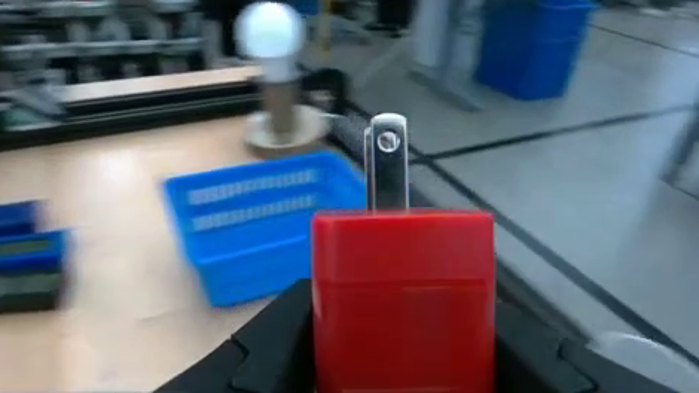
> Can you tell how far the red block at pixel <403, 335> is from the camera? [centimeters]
7.2 centimeters.
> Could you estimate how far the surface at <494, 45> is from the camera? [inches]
118.0 inches.
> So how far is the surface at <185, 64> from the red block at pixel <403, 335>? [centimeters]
215.8 centimeters.
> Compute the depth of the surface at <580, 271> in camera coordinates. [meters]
1.684 meters.
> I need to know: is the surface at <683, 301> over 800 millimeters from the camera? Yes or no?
Yes.
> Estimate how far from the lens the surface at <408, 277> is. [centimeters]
7.2 centimeters.
